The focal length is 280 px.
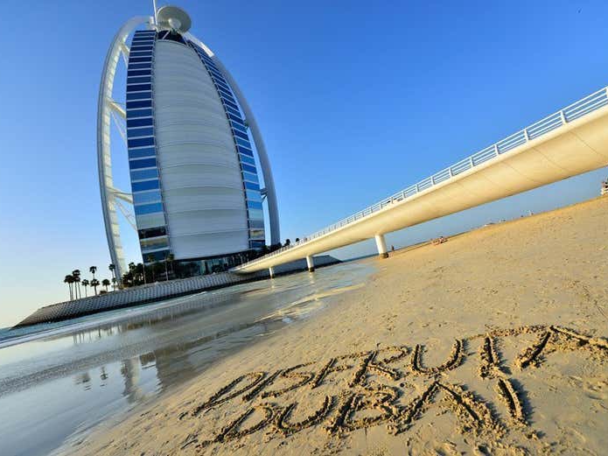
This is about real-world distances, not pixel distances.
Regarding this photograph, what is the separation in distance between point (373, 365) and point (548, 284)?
16.7ft

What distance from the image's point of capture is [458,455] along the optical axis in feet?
7.52

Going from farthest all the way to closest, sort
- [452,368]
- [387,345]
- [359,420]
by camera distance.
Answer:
[387,345]
[452,368]
[359,420]

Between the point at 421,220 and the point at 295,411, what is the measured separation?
116 feet

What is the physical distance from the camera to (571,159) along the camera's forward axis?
59.8ft

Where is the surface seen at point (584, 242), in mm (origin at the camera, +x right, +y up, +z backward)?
(9784, -494, -9361)

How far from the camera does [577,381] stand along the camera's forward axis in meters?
2.85

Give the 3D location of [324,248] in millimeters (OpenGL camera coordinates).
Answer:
(4434, -4292, -59144)

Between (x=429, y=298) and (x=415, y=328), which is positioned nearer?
(x=415, y=328)

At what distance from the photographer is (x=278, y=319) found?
11824mm

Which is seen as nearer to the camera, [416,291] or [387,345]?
[387,345]

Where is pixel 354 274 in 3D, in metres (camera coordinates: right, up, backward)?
(5.16, -4.66, -27.90)

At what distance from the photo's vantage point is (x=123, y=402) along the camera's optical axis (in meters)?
6.39

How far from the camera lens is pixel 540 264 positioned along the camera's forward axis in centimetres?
833

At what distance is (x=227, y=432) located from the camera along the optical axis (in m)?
3.80

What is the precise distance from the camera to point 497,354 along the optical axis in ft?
12.8

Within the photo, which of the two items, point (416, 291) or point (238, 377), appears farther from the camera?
point (416, 291)

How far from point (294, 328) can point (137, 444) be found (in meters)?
5.48

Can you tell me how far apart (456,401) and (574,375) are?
134 centimetres

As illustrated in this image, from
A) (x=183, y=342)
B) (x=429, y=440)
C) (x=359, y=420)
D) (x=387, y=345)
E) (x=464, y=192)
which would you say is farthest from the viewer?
(x=464, y=192)

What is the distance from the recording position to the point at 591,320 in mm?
4125

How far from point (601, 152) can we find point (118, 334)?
33.9 m

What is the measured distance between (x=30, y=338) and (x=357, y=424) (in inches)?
1809
